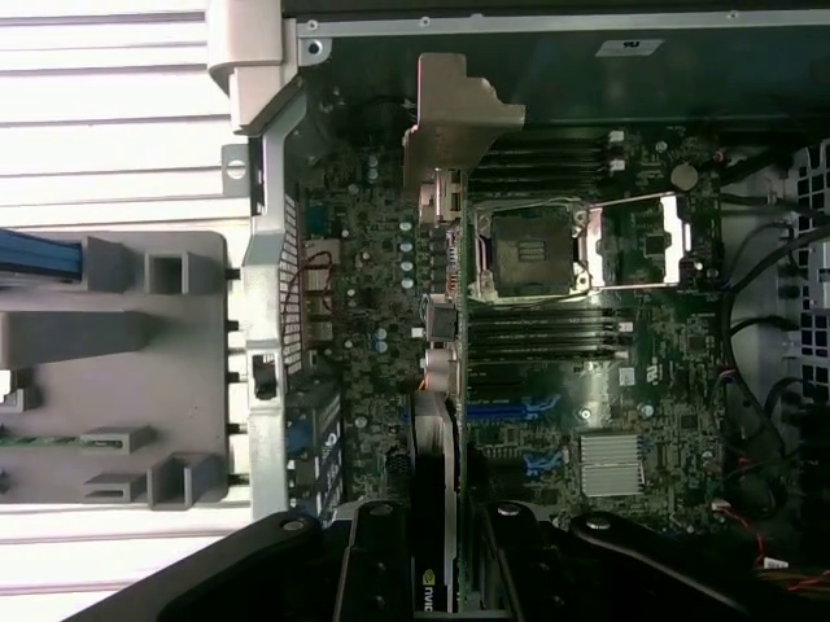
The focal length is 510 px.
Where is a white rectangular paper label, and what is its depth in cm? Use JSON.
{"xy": [627, 46], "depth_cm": 25.9}
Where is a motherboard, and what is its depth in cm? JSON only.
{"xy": [586, 359], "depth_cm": 37.0}
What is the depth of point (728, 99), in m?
0.335
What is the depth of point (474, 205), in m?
0.373
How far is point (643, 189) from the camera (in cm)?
37.5
